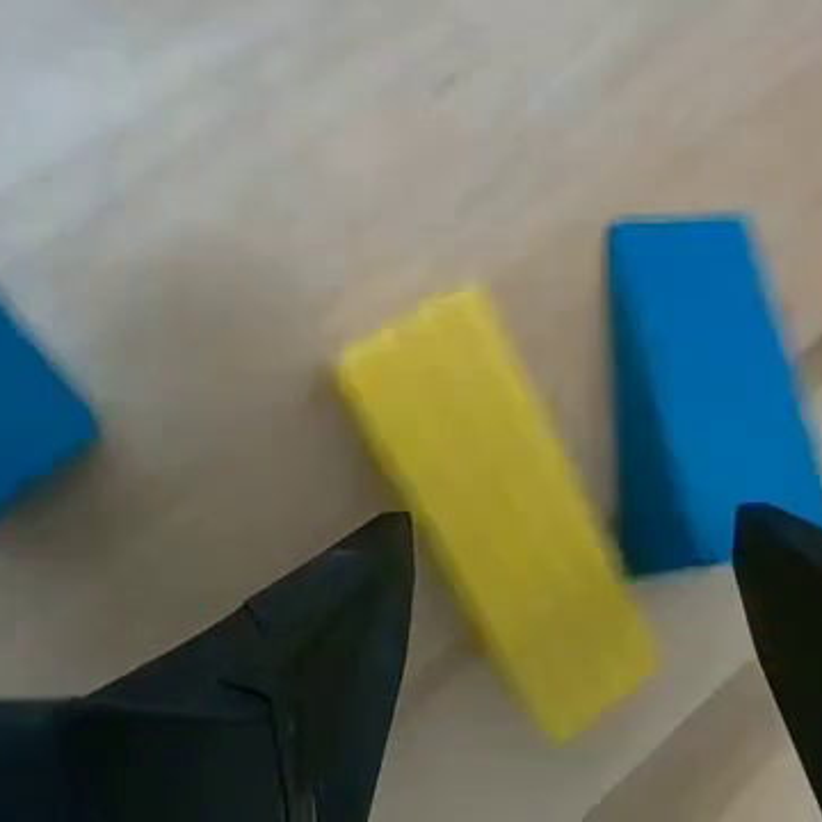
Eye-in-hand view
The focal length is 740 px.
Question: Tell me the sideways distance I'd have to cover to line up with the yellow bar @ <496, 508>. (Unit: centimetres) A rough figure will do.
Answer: Left 1 centimeter.

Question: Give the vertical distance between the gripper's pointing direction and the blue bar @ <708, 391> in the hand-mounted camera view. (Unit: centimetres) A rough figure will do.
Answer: Up 2 centimeters.

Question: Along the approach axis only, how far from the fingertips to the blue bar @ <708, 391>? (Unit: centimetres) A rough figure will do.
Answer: Approximately 2 centimeters.

